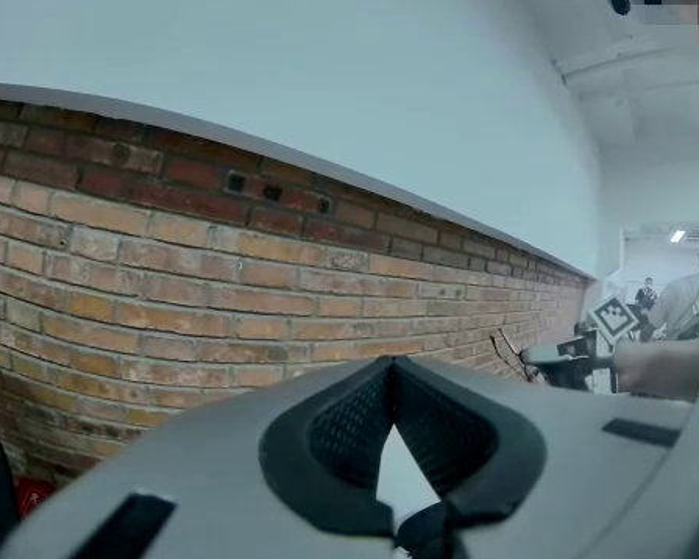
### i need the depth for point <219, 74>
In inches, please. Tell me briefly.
Along the camera's viewing axis, point <219, 74> is 10.6 inches out.

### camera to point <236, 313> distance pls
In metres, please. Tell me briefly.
Point <236, 313> sits 0.490 metres from the camera.

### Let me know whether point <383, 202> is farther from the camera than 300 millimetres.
yes

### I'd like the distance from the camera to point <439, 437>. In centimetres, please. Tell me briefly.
The estimated depth of point <439, 437> from the camera is 7.9 centimetres.

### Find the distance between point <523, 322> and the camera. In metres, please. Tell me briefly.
From where the picture was taken, point <523, 322> is about 1.100 metres away.

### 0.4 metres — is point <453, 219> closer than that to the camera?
no

